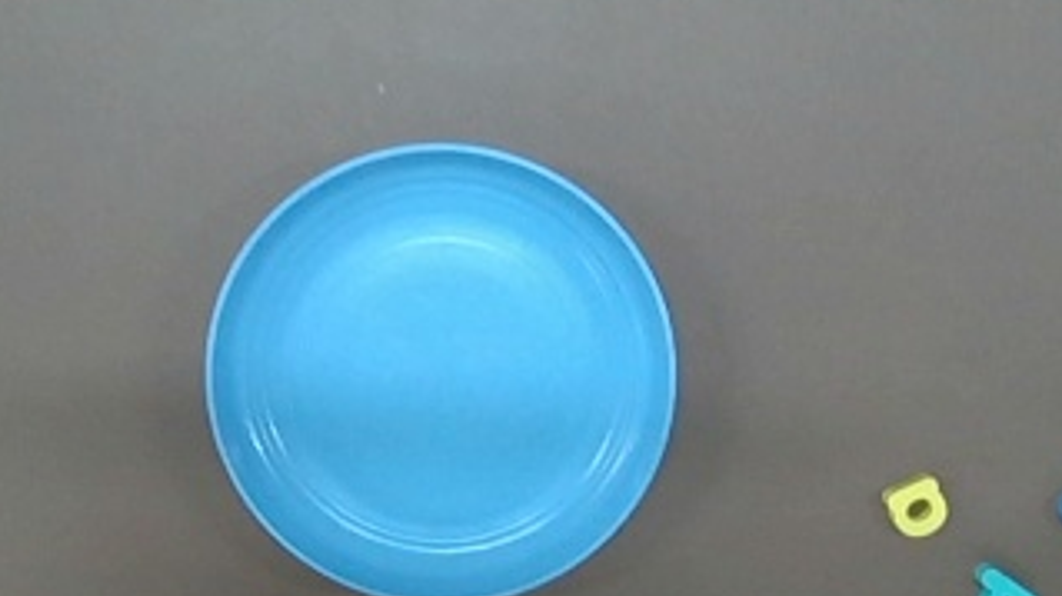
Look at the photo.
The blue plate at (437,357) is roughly 19.6 cm across.
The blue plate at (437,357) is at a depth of 56.2 cm.
